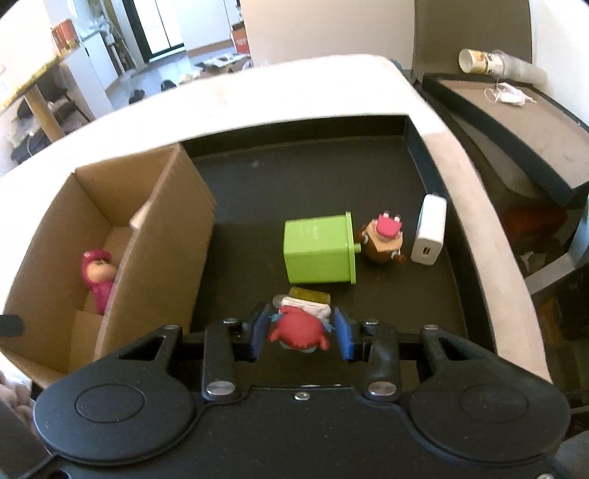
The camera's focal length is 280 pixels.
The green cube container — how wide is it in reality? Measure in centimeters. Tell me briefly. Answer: Around 5.5 centimetres across.
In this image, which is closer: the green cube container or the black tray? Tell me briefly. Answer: The green cube container, I think.
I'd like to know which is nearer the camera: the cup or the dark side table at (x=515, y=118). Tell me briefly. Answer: The dark side table.
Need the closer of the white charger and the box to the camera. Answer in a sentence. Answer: The nearer one is the white charger.
